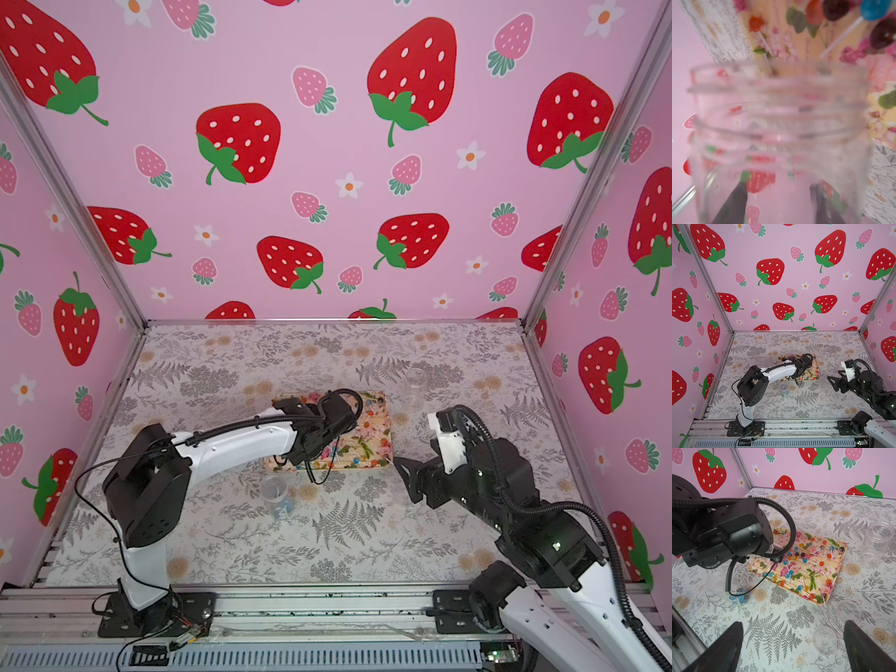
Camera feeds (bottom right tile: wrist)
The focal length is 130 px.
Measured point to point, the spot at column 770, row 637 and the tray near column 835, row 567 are 257 mm apart.
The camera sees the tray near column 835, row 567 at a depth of 372 mm.
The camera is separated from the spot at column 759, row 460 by 716 mm.
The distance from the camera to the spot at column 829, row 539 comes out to 426 mm.
